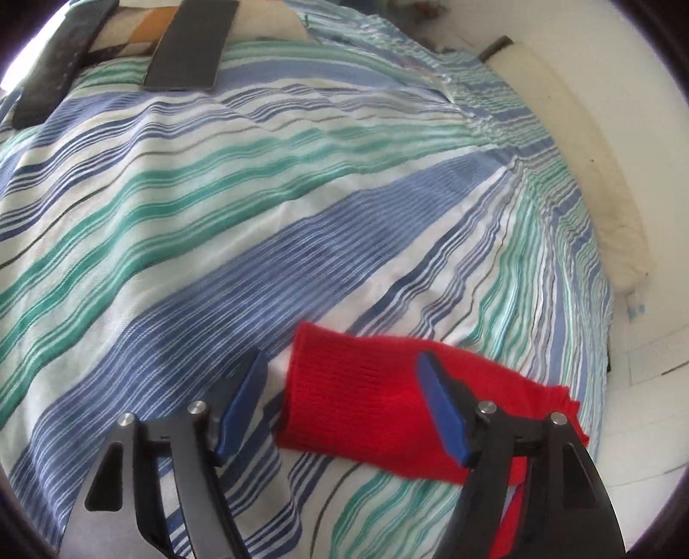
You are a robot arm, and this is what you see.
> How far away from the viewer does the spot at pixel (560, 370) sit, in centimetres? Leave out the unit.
29.7
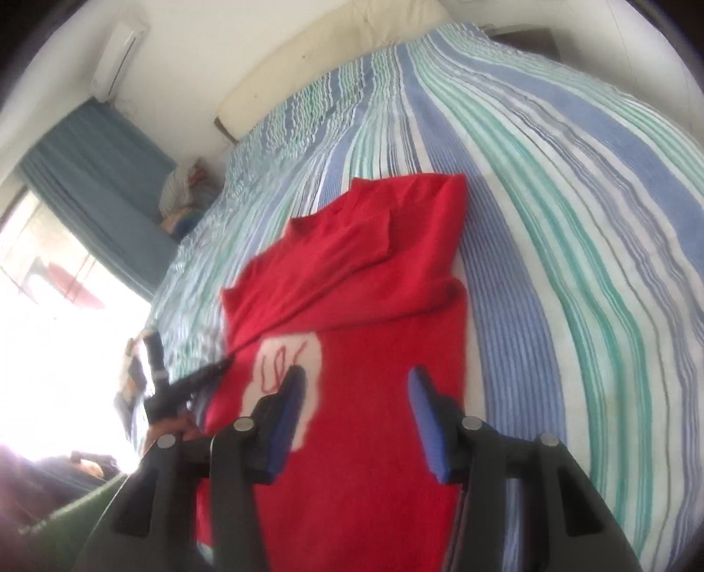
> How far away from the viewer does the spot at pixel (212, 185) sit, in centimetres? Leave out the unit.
201.8
